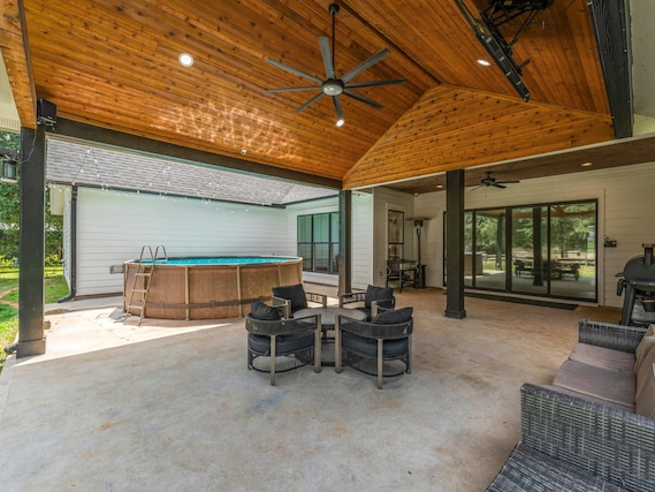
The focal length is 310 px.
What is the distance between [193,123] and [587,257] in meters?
9.02

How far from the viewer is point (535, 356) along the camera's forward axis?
4091 mm

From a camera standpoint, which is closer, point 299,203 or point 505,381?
point 505,381

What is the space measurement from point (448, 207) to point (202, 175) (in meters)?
6.70

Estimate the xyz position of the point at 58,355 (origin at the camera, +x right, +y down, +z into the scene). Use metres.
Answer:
(-3.58, 1.45, 4.14)

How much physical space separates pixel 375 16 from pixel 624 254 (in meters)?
7.42

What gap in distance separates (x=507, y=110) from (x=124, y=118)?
6.19 metres

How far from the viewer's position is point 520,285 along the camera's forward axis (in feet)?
27.6

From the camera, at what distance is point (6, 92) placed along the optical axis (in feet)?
12.5

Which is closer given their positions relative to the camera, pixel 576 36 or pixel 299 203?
pixel 576 36

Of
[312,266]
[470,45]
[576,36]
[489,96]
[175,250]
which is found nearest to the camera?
[576,36]

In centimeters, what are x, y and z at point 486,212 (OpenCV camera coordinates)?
(463, -97, 903)

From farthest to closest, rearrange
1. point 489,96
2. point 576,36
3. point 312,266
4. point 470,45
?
point 312,266 > point 489,96 > point 470,45 > point 576,36

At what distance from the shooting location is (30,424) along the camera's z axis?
2.60m

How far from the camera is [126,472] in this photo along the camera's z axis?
205 cm

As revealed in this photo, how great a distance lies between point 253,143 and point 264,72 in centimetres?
155

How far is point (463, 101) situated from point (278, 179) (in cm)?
407

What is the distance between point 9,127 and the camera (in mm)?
4403

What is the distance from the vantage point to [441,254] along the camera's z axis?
10.0 m

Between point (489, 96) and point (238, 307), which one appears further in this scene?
point (238, 307)

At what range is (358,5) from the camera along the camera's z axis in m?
3.75

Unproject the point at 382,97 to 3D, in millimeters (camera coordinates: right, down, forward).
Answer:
(1052, -2833, 5913)

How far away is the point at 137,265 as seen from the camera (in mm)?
6196
